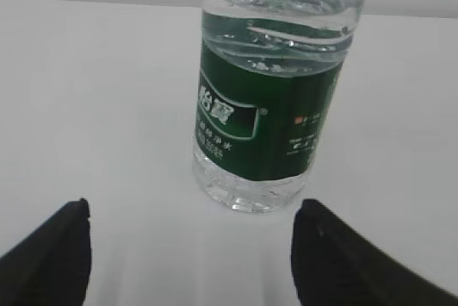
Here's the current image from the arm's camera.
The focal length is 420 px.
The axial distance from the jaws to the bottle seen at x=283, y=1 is 4.8 cm.
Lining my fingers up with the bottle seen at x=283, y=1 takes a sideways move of 3.3 cm right.
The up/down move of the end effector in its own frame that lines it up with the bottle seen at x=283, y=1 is 5.4 cm up.
